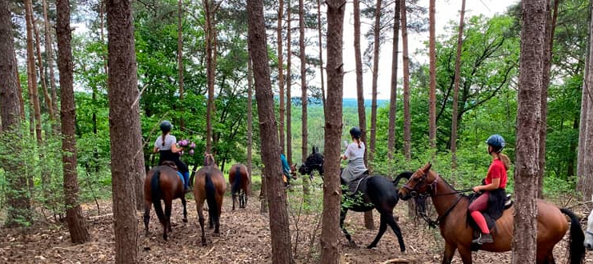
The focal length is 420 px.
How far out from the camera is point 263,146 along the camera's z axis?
625 centimetres

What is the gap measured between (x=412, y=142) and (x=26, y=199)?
18.7 m

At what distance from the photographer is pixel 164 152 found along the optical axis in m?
8.37

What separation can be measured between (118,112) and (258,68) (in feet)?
9.10

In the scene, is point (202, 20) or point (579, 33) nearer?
point (579, 33)

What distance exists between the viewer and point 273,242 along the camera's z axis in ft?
20.9

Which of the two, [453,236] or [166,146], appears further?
[166,146]

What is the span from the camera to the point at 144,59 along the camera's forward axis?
17.5 meters

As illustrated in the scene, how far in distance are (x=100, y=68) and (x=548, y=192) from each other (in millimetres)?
16934

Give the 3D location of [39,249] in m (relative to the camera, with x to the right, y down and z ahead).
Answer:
(-4.13, 1.89, 6.71)

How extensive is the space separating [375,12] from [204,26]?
268 inches

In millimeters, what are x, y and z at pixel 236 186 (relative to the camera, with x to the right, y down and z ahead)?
(-1746, 1601, 12183)

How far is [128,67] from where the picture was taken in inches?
141

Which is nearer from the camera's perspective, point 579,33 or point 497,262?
point 497,262

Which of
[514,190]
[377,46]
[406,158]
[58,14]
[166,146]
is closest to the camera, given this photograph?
[514,190]

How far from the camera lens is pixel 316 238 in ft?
23.9

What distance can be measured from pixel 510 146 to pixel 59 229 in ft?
61.1

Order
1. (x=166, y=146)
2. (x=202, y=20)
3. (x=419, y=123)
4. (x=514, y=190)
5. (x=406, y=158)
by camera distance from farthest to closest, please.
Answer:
(x=419, y=123), (x=202, y=20), (x=406, y=158), (x=166, y=146), (x=514, y=190)

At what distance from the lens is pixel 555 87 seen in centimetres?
2010

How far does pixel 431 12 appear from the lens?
10714mm

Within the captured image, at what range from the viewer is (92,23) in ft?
56.9

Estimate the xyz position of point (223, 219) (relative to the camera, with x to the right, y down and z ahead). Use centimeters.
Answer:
(-178, 215, 1019)

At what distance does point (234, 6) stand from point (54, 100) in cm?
770
